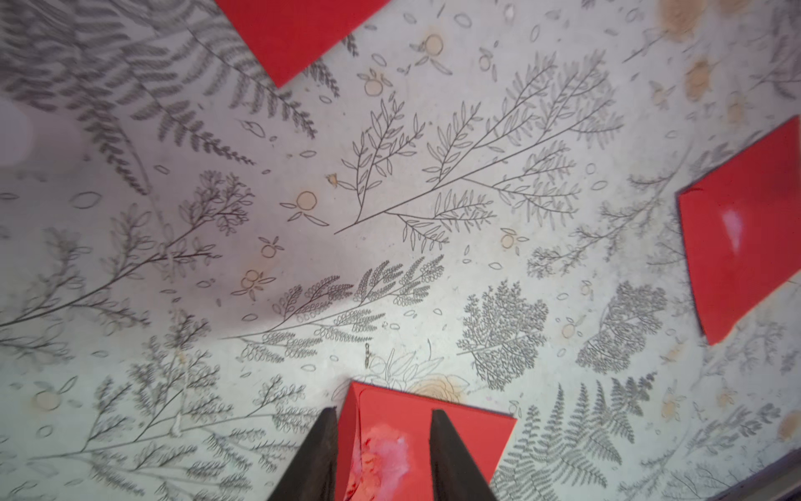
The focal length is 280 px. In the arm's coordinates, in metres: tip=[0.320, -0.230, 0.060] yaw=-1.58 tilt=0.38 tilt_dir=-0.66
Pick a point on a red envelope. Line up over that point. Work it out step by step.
Red envelope: pixel (385, 420)
Where the gripper would land: (367, 346)
Offset right in the image ~ 0.008 m
Offset up in the image ~ -0.042 m
Image right, in the arm's axes = (cos(yaw), sin(yaw)) = (cos(-1.58), sin(-1.58)) = (-0.009, -1.000)
Image up, in the arm's axes = (-sin(yaw), cos(yaw)) = (1.000, -0.009)
Move = offset right * image right + offset up * image up = 0.008 * (-0.009, -1.000) + (-0.042) * (1.000, -0.009) = (-0.042, -0.008) m
New position = tip + move = (0.320, -0.230) + (-0.042, -0.008) = (0.278, -0.238) m
Distance to move = sqrt((-0.042)**2 + (-0.008)**2) = 0.043 m
Lined up to begin with (within 0.02 m)? 0.043 >= 0.02, so no
